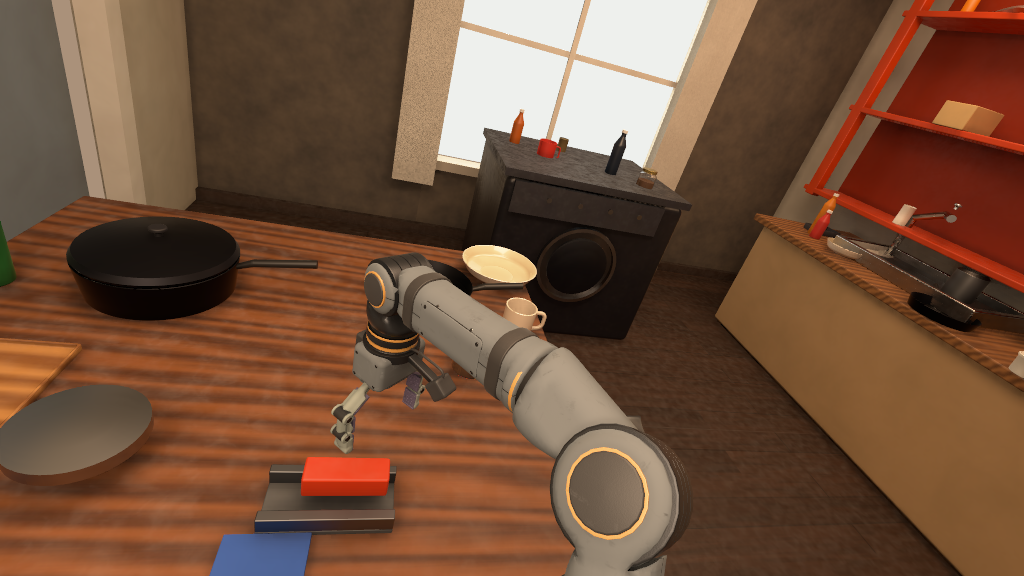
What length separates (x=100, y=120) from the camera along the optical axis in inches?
87.68

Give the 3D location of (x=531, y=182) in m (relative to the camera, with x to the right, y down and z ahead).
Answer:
(0.101, -0.544, 2.390)

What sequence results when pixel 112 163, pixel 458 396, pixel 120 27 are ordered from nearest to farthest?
1. pixel 458 396
2. pixel 120 27
3. pixel 112 163

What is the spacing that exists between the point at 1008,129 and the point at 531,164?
2727mm

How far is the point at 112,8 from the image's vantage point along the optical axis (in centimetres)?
206.4

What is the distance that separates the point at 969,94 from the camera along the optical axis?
9.302ft

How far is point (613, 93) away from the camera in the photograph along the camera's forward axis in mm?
3508

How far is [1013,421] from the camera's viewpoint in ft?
6.449

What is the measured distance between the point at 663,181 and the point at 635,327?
51.55 inches

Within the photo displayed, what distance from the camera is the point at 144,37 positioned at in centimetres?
241.8

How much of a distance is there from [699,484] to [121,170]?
324.7 centimetres

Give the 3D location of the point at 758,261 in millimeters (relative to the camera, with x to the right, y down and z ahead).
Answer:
(1803, -194, 3393)

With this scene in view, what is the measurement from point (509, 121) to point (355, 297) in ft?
8.443

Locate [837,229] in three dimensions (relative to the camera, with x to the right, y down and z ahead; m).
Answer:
(2.628, -0.472, 3.745)

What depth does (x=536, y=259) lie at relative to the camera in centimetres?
264.8

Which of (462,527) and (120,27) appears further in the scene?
(120,27)

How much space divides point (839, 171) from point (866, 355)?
1.931m

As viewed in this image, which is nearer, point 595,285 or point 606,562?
point 606,562

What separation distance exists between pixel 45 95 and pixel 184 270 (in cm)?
184.0

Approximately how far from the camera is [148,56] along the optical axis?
8.130 ft

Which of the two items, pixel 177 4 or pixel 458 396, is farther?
pixel 177 4

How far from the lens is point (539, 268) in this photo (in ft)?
8.671

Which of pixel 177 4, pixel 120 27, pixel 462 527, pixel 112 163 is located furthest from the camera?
pixel 177 4
